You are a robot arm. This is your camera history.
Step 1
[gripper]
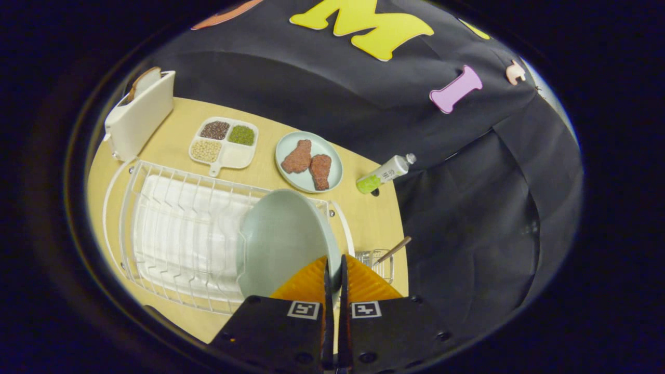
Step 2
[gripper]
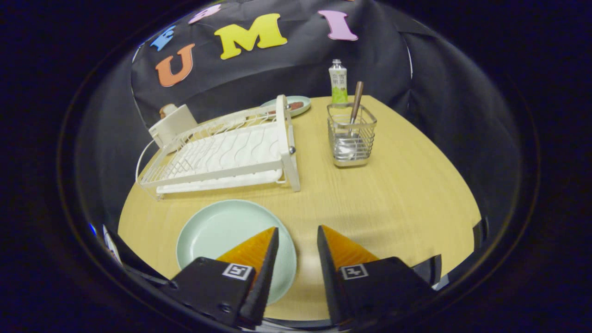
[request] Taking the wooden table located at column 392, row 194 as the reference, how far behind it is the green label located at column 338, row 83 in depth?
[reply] 0.176 m.
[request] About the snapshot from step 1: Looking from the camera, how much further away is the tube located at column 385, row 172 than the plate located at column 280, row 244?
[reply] 0.245 m.
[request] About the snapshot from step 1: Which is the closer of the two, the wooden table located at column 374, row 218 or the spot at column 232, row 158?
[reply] The spot at column 232, row 158.
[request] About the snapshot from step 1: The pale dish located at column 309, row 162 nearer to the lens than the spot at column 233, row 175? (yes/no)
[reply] No.
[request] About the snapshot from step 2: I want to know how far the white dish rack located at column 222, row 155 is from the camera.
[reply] 0.346 m.
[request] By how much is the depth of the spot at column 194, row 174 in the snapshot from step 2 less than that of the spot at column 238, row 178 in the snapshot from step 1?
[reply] 0.128 m.
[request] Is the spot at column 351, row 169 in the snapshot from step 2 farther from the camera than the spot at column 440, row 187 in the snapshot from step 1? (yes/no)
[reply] No.
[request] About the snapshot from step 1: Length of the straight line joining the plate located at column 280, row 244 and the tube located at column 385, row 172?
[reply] 0.355 m.
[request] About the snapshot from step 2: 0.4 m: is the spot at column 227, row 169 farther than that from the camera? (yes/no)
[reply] No.
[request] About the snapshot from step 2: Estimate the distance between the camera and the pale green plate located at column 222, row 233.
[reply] 0.197 m.
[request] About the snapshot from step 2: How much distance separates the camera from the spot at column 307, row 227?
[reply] 0.198 m.
